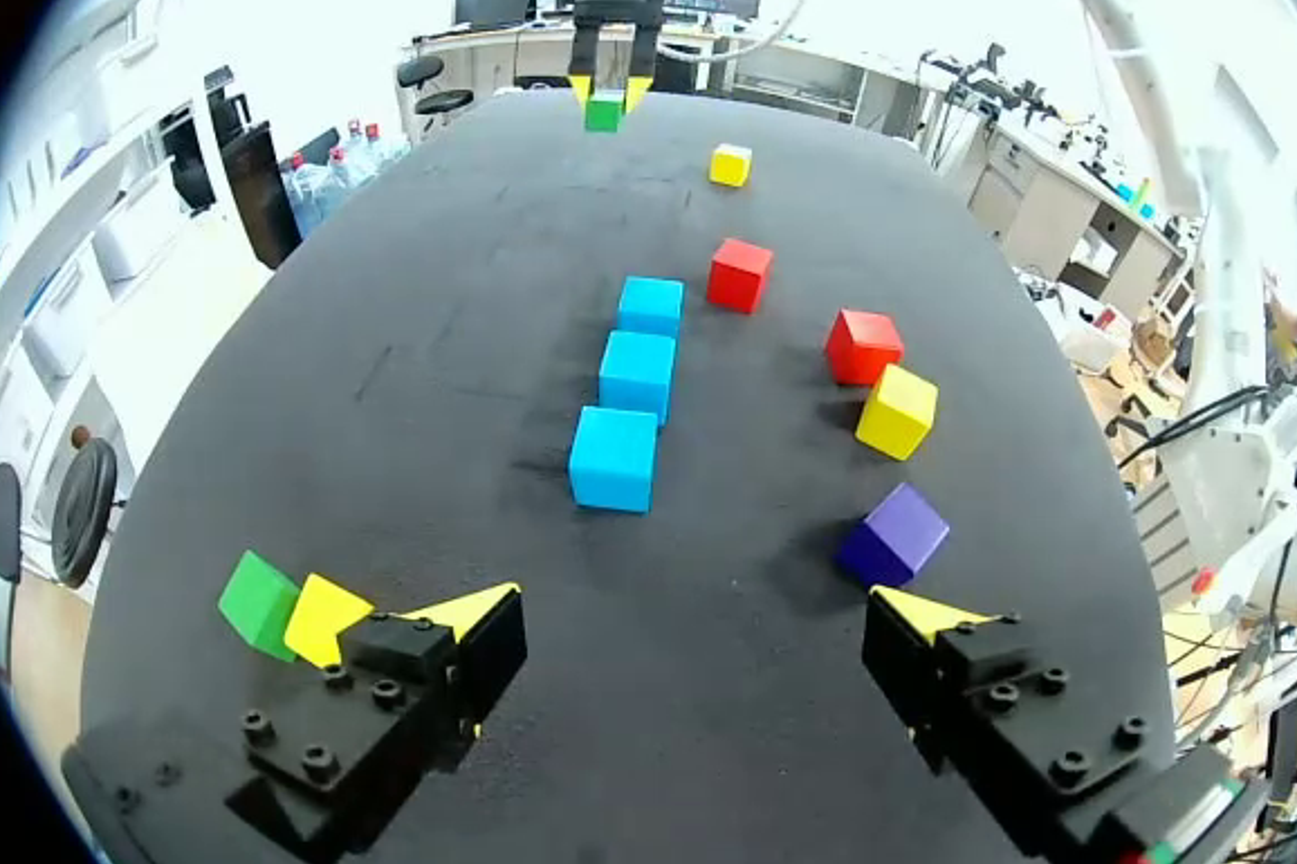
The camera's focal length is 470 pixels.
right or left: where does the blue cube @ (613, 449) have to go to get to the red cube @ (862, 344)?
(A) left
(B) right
B
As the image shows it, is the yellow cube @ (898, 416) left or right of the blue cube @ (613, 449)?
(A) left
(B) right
B
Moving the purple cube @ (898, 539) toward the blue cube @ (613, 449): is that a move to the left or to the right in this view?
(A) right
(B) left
B
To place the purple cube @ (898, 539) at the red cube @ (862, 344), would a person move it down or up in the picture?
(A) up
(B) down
A
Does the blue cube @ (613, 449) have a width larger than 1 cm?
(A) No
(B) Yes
B
